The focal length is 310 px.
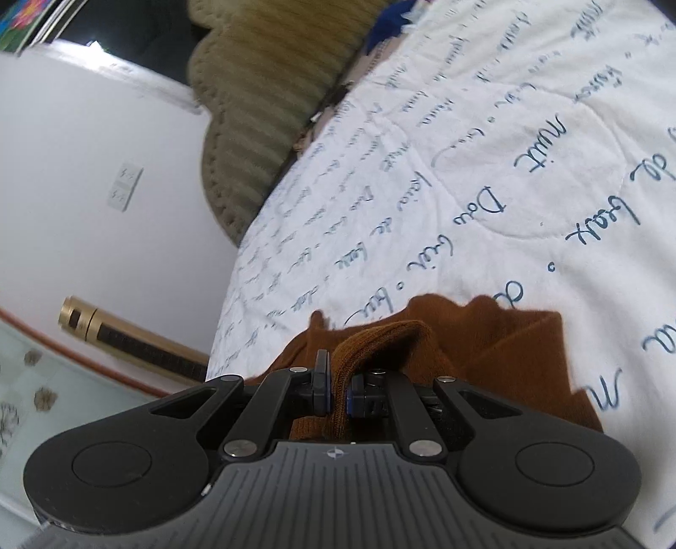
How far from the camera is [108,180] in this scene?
90.5 centimetres

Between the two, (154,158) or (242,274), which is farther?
(154,158)

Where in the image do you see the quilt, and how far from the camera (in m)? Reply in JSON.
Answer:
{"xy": [486, 126], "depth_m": 0.191}

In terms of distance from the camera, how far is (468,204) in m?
0.185

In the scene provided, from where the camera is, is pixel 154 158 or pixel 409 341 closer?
pixel 409 341

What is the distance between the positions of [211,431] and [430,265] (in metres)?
0.167

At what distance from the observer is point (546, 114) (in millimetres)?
143

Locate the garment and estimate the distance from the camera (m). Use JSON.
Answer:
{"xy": [506, 351], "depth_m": 0.110}

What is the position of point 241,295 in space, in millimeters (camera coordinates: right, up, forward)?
(-183, -18, 570)

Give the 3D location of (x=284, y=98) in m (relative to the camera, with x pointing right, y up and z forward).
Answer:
(-0.205, 0.703, 1.020)

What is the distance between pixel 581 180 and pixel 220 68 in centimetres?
122.5

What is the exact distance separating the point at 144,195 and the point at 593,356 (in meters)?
1.264

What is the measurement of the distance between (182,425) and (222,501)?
0.025m

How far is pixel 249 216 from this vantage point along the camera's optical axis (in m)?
1.087

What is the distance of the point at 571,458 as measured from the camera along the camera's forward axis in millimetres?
45

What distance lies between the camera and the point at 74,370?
3.019 ft

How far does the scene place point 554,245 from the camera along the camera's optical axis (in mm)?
124

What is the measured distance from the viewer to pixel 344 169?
39.5 cm
